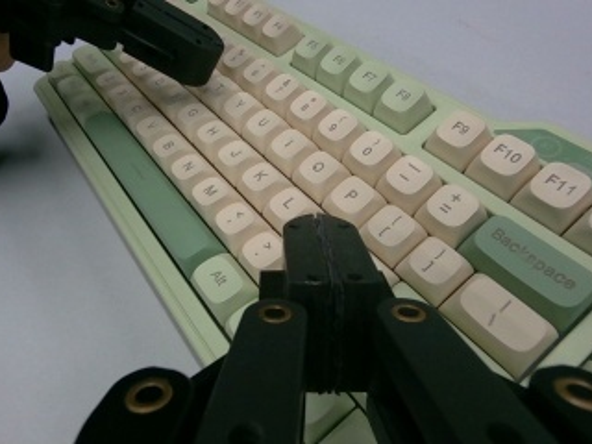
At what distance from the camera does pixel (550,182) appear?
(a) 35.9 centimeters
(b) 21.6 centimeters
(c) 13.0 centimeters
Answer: (c) 13.0 centimeters
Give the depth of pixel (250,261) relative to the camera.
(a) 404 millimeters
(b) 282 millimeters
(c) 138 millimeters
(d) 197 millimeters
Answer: (c) 138 millimeters
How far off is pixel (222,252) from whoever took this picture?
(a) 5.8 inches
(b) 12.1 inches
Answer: (a) 5.8 inches
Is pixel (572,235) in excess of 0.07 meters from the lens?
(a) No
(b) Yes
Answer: (b) Yes
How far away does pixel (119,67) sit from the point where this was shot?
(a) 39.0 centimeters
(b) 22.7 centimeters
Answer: (b) 22.7 centimeters
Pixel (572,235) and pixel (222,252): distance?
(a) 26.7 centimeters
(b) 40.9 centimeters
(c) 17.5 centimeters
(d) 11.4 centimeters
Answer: (d) 11.4 centimeters
